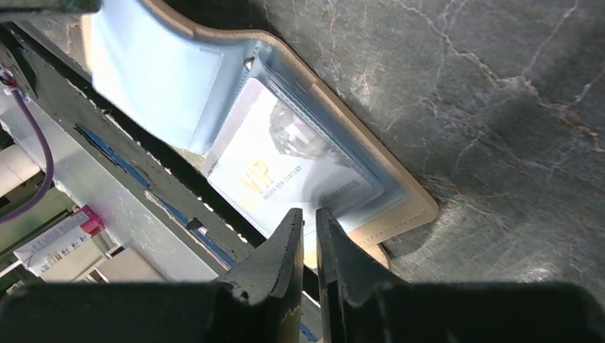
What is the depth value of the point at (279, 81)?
roughly 123 mm

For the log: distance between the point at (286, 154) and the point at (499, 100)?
roughly 76 mm

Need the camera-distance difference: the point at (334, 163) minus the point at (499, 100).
roughly 43 mm

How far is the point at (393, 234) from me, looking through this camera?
roughly 137 mm

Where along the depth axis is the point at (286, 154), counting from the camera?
roughly 140 mm

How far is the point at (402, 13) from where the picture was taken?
roughly 88 mm

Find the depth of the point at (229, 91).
roughly 142 mm

